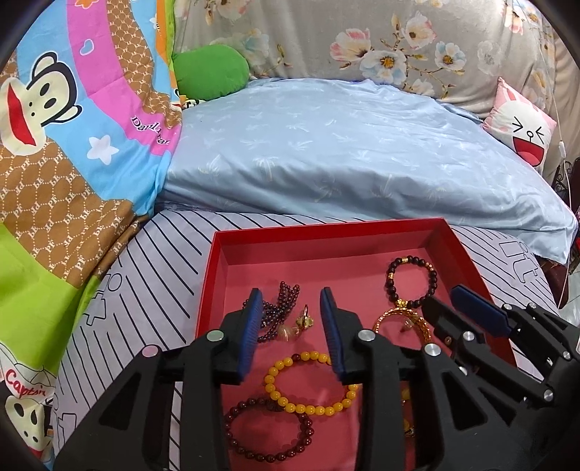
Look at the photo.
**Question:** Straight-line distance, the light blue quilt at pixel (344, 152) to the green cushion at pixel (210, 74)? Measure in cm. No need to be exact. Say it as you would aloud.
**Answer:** Seventy centimetres.

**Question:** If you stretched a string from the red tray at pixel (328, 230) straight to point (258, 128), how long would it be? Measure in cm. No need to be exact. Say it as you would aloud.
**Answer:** Thirty-one centimetres.

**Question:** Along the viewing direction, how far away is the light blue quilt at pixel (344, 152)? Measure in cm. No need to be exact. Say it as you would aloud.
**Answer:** Thirty-three centimetres.

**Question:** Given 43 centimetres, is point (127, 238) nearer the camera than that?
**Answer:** Yes.

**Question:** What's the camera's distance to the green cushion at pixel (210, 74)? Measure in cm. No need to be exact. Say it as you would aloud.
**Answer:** Sixty-five centimetres.

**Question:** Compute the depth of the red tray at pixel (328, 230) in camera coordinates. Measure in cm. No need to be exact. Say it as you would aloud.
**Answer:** Twenty centimetres.

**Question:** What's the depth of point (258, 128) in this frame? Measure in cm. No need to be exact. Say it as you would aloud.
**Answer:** Forty-one centimetres.

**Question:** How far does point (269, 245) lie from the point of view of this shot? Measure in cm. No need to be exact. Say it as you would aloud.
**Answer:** Twenty-one centimetres.

